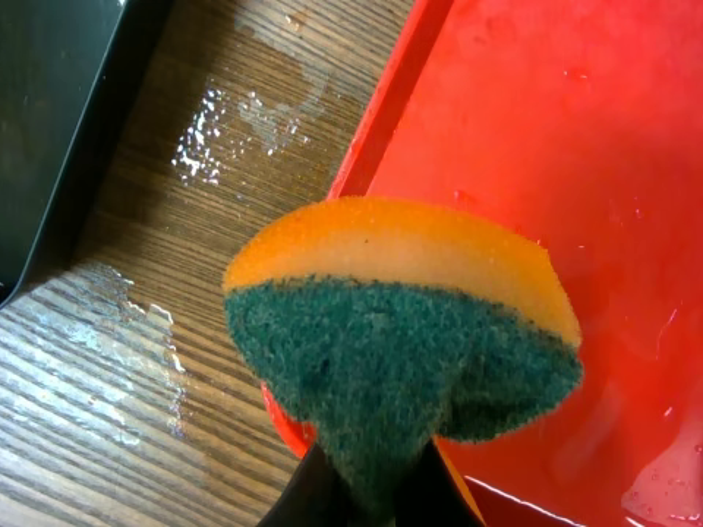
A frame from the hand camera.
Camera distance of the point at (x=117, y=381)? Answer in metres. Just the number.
0.202
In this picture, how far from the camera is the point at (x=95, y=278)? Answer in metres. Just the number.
0.198
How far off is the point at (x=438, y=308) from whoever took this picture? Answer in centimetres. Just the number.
6.6
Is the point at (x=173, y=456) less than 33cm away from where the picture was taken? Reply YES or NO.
YES.
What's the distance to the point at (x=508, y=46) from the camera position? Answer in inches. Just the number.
7.5
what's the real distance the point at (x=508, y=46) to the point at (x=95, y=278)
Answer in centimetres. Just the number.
19.4
